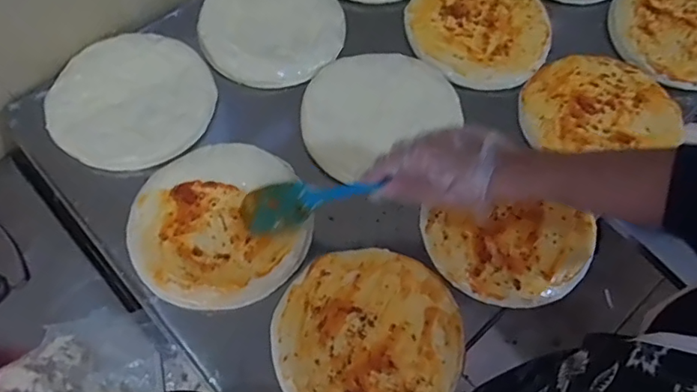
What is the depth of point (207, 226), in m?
0.59
